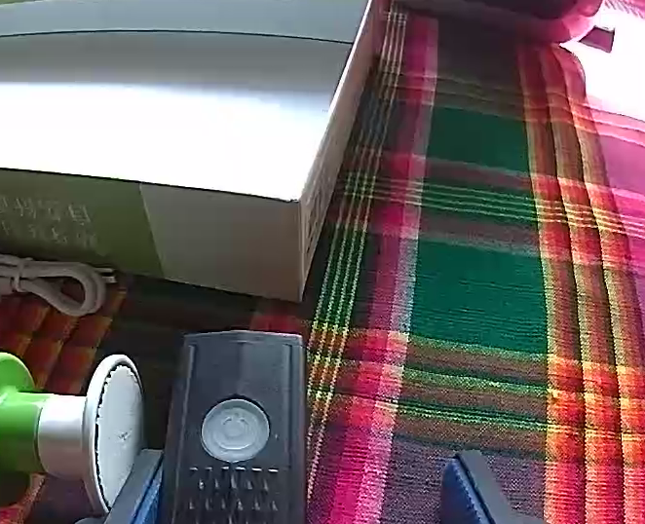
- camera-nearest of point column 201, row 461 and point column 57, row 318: point column 201, row 461
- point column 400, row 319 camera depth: 0.152 meters
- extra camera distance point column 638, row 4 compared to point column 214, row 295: 0.183 meters
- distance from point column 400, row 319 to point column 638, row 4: 0.332 meters
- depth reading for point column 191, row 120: 0.209 meters
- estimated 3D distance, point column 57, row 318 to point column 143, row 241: 0.033 meters
